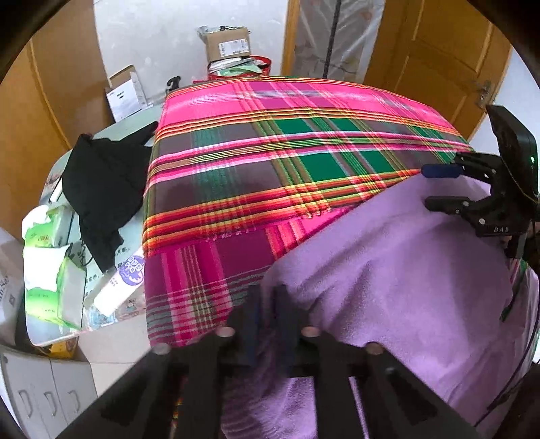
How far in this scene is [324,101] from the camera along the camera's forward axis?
270 millimetres

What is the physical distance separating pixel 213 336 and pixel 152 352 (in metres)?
0.026

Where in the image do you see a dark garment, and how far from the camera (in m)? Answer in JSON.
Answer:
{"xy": [101, 189], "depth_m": 0.250}

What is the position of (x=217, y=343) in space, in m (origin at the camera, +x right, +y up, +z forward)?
(-0.020, -0.041, 0.072)

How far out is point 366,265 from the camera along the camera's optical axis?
13.8 cm

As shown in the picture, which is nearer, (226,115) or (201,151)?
(201,151)

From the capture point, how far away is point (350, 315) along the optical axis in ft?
0.388

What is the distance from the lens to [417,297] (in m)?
0.127

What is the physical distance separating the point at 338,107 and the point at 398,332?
30.8 centimetres

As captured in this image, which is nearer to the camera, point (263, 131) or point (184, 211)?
point (184, 211)

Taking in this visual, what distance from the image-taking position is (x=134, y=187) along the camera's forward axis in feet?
0.924

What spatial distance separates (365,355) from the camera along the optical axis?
0.064 m

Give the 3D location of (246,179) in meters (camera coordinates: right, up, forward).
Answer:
(-0.019, 0.050, 0.174)

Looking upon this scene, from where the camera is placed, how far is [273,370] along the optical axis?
0.335ft

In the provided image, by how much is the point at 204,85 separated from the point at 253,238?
0.315 metres

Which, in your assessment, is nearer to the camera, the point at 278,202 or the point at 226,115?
the point at 278,202

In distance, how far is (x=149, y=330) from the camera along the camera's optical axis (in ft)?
0.378

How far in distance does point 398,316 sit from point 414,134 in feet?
1.048
